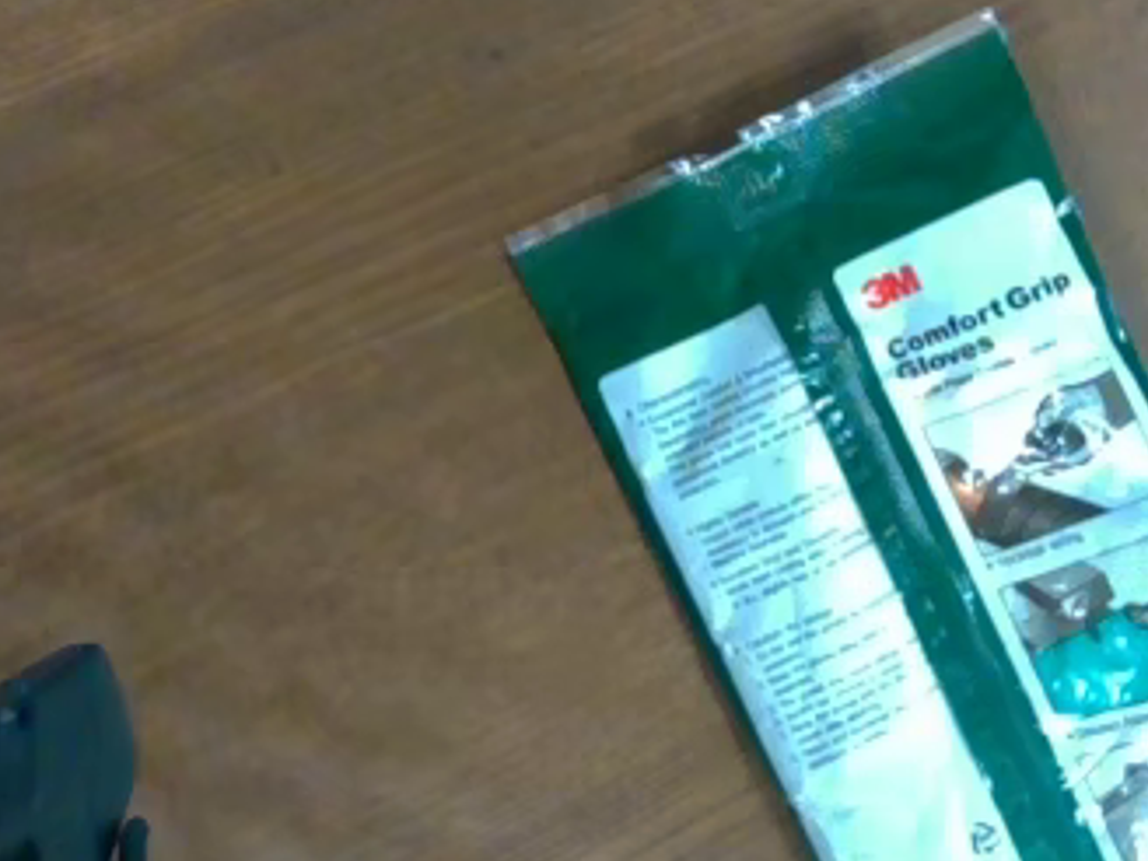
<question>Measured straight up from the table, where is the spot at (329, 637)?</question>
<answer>The spot at (329, 637) is 0 millimetres above the table.</answer>
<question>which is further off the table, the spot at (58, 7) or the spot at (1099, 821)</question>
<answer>The one that's higher is the spot at (1099, 821).</answer>
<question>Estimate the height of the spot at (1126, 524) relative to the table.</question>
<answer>The spot at (1126, 524) is 27 millimetres above the table.</answer>
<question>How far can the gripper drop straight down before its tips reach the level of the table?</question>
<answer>To bring its tips level with the table, the hand must descend 220 millimetres.</answer>
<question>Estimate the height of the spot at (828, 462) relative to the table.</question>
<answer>Relative to the table, the height of the spot at (828, 462) is 16 millimetres.</answer>
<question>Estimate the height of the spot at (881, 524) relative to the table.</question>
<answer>Relative to the table, the height of the spot at (881, 524) is 18 millimetres.</answer>
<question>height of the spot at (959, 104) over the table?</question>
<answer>Measured up from the table, the spot at (959, 104) is at 20 millimetres.</answer>
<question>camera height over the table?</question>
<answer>The lens's height over the table is 316 millimetres.</answer>
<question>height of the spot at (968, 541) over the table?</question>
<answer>Relative to the table, the height of the spot at (968, 541) is 21 millimetres.</answer>
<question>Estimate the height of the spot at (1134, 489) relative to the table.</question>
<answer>Relative to the table, the height of the spot at (1134, 489) is 28 millimetres.</answer>
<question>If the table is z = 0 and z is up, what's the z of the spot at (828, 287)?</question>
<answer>Measured up from the table, the spot at (828, 287) is at 17 millimetres.</answer>
